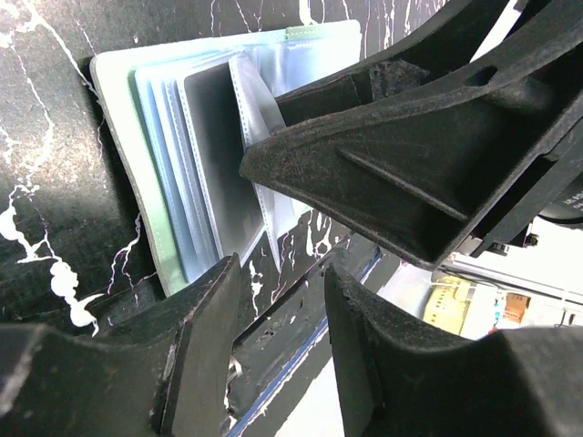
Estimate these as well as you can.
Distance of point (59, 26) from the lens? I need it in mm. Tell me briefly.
In camera coordinates, point (59, 26) has a depth of 104 millimetres.
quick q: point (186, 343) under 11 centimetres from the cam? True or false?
True.
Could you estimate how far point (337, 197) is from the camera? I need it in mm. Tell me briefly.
The distance between the lens and point (337, 197) is 130 millimetres.
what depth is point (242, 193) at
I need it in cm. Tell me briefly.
In camera coordinates, point (242, 193) has a depth of 16.3 centimetres.
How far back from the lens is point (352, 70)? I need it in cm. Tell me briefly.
Point (352, 70) sits 15.0 centimetres from the camera.
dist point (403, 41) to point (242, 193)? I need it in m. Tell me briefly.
The distance of point (403, 41) from point (242, 193) is about 0.096 metres.
